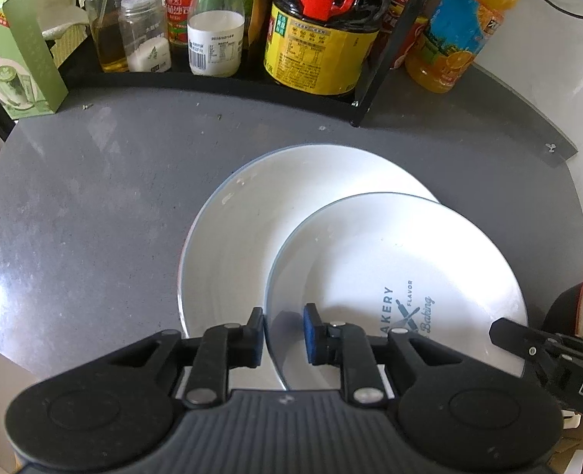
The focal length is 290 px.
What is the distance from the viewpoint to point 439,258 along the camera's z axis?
17.4 centimetres

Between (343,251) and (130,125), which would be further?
(130,125)

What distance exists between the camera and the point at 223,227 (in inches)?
6.84

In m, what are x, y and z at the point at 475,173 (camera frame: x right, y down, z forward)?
(0.227, -0.080, 0.292)

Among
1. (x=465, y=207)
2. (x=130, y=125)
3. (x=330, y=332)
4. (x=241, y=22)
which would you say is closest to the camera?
(x=330, y=332)

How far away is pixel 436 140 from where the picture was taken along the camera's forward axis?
29.3 centimetres

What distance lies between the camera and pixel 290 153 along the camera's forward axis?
0.187m

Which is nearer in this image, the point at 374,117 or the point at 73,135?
the point at 73,135

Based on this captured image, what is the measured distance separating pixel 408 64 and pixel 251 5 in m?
0.233

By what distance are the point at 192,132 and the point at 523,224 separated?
15.99 inches

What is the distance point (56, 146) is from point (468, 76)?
572 mm

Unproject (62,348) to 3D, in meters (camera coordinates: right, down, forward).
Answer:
(-0.174, 0.084, 0.153)

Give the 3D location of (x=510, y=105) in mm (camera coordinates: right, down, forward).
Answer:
(400, -242, 362)

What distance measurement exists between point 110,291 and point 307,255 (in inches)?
5.71

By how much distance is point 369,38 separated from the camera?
0.616 feet

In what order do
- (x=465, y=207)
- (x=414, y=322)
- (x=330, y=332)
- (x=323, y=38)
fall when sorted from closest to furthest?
1. (x=330, y=332)
2. (x=414, y=322)
3. (x=323, y=38)
4. (x=465, y=207)

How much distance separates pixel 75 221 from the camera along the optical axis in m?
0.187

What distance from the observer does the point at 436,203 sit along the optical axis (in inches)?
6.81

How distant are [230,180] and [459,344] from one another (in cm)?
18.2

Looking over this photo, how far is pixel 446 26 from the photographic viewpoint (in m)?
0.234

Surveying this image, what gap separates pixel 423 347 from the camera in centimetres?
8.2

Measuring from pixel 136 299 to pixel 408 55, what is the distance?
0.420 m

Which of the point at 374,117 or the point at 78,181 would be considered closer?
the point at 78,181
